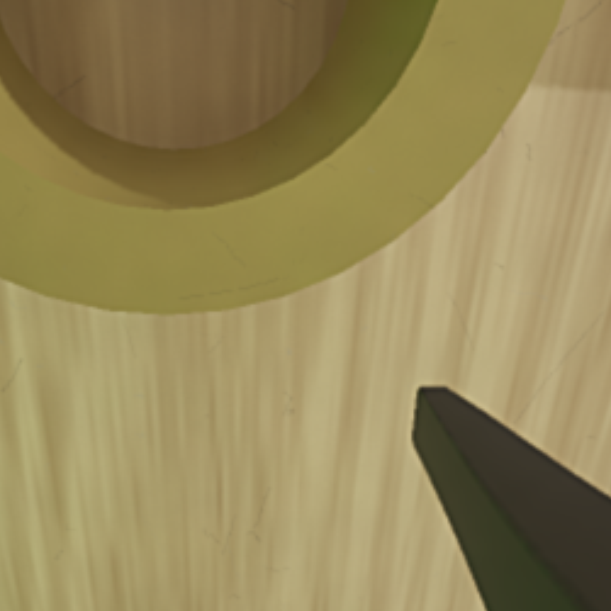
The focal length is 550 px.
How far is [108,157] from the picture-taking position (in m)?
0.101

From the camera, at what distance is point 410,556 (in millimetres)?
200

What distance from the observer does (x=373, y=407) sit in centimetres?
16.8

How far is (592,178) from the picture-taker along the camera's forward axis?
148 millimetres

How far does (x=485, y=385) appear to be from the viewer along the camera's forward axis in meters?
0.172

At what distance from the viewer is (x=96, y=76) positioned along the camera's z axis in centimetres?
11.1
